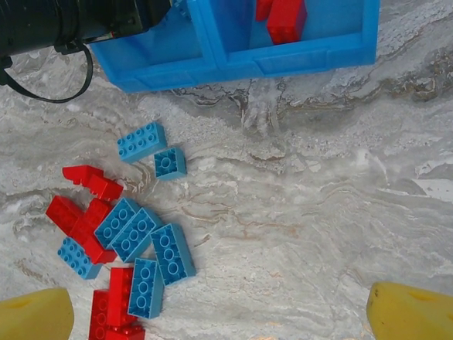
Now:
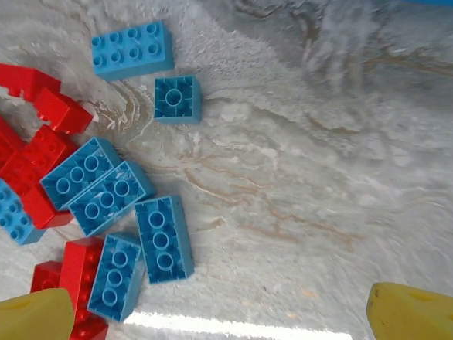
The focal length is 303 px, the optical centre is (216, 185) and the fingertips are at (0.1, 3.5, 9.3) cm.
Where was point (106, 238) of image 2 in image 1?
[135, 260]
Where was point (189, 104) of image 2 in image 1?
[175, 164]
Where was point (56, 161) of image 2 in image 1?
[102, 218]
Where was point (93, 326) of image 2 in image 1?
[134, 328]
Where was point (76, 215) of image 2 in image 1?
[117, 250]
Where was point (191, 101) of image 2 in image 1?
[176, 162]
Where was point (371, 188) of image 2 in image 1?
[300, 190]
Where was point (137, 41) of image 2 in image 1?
[142, 135]
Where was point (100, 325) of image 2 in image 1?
[139, 329]
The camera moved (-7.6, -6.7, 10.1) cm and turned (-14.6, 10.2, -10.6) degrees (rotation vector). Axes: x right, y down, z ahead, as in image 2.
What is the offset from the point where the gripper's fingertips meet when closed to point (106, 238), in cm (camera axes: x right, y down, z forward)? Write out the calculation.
Same point in image 1: (135, 260)
Lens distortion: small
Without the rotation = (135, 260) rotated by (14.6, -10.2, 10.6) degrees = (70, 162)
Disparity in y = 162 - 238 = -76 px
Pixels from centre = 162 - 185 = -23 px
Depth = (focal length · move down - pixels from centre · move ahead) / disparity = (303 · (-6.7) - (-23) · 10.1) / (-76) = (-2030.1 - (-232.3)) / (-76) = -1797.8 / (-76) = 23.7 cm
Right of the camera = (x - centre x) · depth / focal length = (106 - 216) · 23.7 / 303 = -8.6 cm
Down from the camera = (y - centre y) · depth / focal length = (238 - 185) · 23.7 / 303 = 4.1 cm
Offset = (right, down, depth) - fingertips = (-8.6, 4.1, 23.7) - (0.1, 3.5, 9.3) = (-8.7, 0.6, 14.4) cm
Would the fingertips close on that exact spot? no
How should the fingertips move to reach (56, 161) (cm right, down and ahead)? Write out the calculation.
Same point in image 1: (102, 218)
Lens distortion: small
Without the rotation = (102, 218) rotated by (14.6, -10.2, 10.6) degrees = (36, 111)
Disparity in y = 111 - 161 = -50 px
Pixels from centre = 111 - 185 = -74 px
Depth = (focal length · move down - pixels from centre · move ahead) / disparity = (303 · (-6.7) - (-74) · 10.1) / (-50) = (-2030.1 - (-747.4)) / (-50) = -1282.7 / (-50) = 25.7 cm
Right of the camera ≈ -13.8 cm
Down from the camera ≈ -2.0 cm
Offset = (right, down, depth) - fingertips = (-13.8, -2.0, 25.7) - (0.1, 3.5, 9.3) = (-13.9, -5.5, 16.4) cm
Would the fingertips close on that exact spot? no
